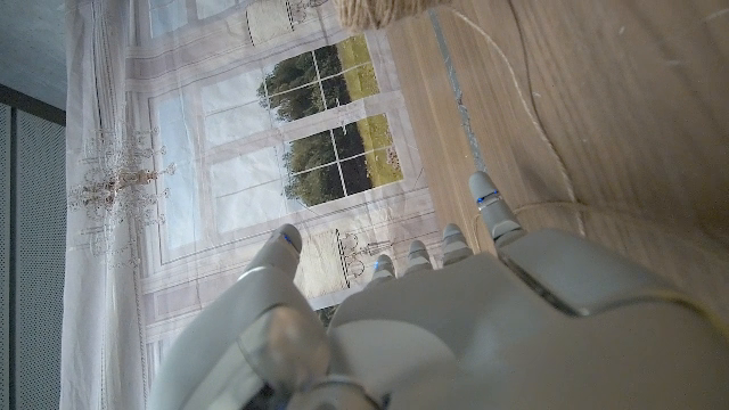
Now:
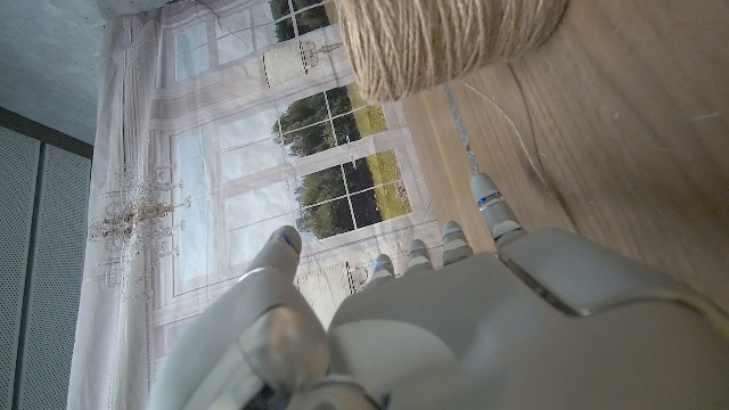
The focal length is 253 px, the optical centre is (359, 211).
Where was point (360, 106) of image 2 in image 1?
[350, 67]
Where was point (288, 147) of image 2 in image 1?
[275, 111]
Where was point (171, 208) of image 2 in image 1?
[154, 176]
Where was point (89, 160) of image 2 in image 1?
[63, 125]
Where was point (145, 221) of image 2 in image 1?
[127, 188]
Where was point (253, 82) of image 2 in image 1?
[236, 40]
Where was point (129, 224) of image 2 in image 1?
[110, 192]
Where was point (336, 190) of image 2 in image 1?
[326, 156]
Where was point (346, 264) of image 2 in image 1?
[336, 231]
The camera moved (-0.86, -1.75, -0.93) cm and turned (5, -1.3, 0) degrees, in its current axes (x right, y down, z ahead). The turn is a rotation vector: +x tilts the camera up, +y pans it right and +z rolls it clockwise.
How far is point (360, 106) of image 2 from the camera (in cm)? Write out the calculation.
In image 1: (350, 67)
Lens distortion: small, but non-square pixels can throw off triangulation
Depth ≈ 61.9 cm
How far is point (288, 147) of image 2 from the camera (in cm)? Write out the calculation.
In image 1: (275, 111)
Lens distortion: small, but non-square pixels can throw off triangulation
Depth ≈ 61.6 cm
